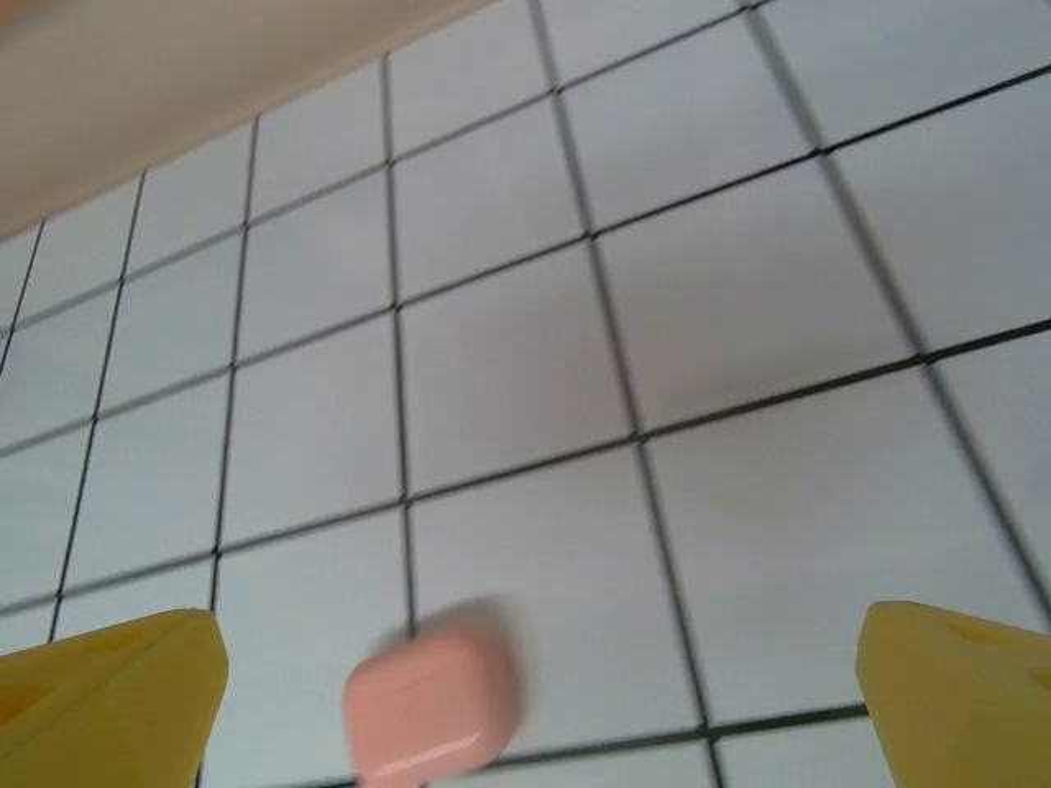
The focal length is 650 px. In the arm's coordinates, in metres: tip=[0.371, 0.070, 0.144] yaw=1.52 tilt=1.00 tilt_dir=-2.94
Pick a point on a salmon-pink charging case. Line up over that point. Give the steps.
Salmon-pink charging case: at (432, 705)
Where the gripper would land: (693, 695)
Gap right in the image: about -0.080 m
Gap up in the image: about -0.001 m
Image right, in the arm's axes = (cos(yaw), sin(yaw)) = (cos(1.52), sin(1.52)) = (0.051, 0.999)
Image up, in the arm's axes = (-sin(yaw), cos(yaw)) = (-0.999, 0.051)
Move = gap right * image right + gap up * image up = -0.080 * (0.051, 0.999) + (-0.001) * (-0.999, 0.051) = (-0.003, -0.080) m
New position = tip + move = (0.371, 0.070) + (-0.003, -0.080) = (0.368, -0.010) m
Distance to move = sqrt((-0.003)^2 + (-0.080)^2) = 0.080 m
Lined up before moving (within 0.02 m)? 0.080 >= 0.02, so no
